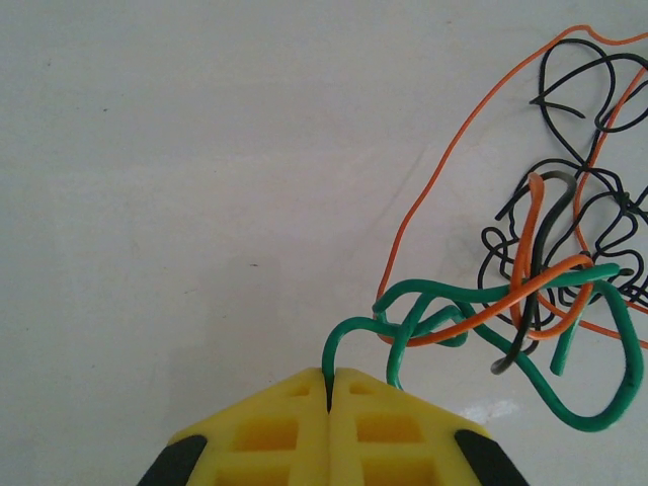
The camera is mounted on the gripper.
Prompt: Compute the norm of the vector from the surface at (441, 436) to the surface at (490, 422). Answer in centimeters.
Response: 12.1 centimeters

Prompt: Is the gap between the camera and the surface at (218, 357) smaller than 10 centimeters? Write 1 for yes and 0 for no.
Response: 0

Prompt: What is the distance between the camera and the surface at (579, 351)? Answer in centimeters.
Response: 17.6 centimeters

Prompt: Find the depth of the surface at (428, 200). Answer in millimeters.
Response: 168 millimeters

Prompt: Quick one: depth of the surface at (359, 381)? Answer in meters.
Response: 0.084 meters

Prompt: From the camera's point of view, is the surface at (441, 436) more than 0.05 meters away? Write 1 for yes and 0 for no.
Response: 1

